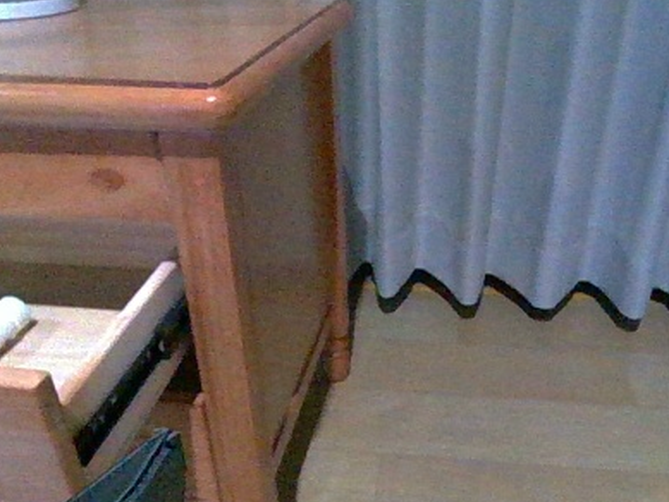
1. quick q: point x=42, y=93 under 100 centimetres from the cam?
Yes
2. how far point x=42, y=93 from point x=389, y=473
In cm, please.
About 56.8 centimetres
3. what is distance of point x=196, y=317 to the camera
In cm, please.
About 48.0 centimetres
